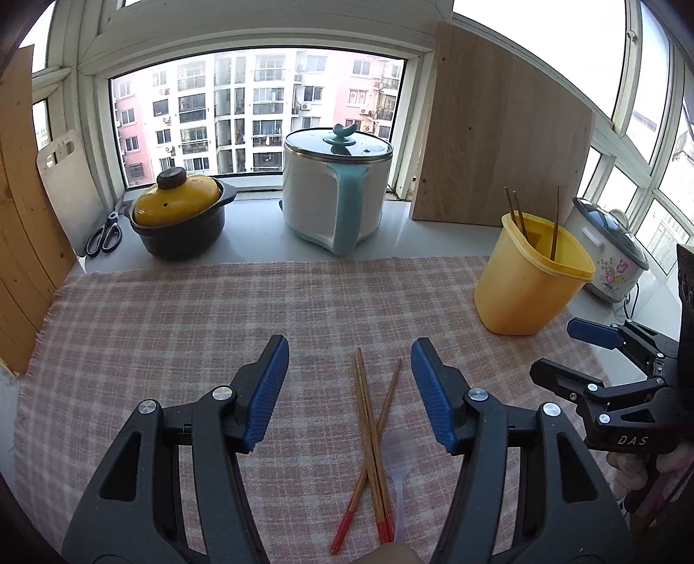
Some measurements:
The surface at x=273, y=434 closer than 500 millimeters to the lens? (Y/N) Y.
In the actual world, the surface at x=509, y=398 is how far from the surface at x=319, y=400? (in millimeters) 227 millimeters.
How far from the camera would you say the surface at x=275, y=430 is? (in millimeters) 213 millimeters.
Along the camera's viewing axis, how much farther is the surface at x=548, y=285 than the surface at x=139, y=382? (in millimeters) 33 millimeters.
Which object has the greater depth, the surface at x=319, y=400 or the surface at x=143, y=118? The surface at x=143, y=118.
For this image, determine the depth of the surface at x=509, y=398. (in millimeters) 256 millimeters.
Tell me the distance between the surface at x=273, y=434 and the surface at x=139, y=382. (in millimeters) 164 millimeters.
